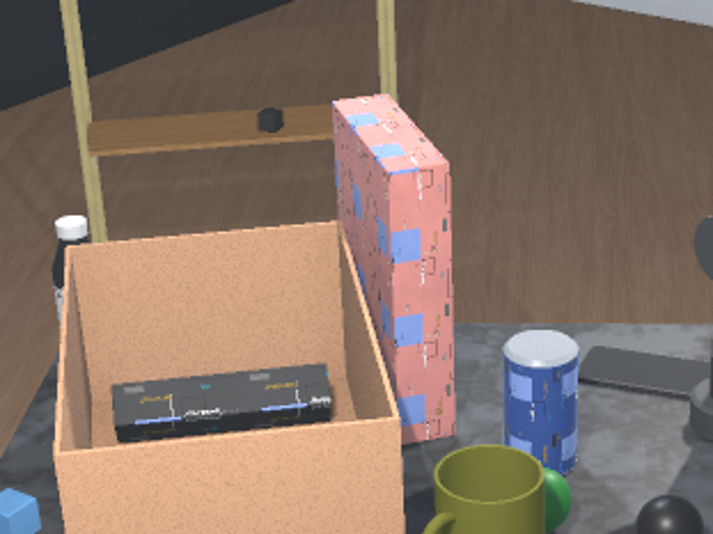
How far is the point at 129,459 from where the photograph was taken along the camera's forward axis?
1258 millimetres

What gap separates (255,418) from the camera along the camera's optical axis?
1.572m

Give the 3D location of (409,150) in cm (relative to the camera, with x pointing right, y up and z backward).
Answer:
(4.6, 10.2, -148.9)

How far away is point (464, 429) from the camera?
1.583 meters

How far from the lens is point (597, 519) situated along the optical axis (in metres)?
1.438

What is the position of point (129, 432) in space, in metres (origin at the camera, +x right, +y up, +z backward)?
(-0.210, -0.153, -1.563)

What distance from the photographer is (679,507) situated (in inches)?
53.17

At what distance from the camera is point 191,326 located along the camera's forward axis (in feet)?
5.372

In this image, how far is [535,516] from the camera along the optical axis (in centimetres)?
130.9

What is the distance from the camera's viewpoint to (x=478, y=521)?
129.3 cm

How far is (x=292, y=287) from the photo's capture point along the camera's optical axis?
1.633 meters

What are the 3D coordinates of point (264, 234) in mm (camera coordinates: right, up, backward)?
(-87, 30, -1606)
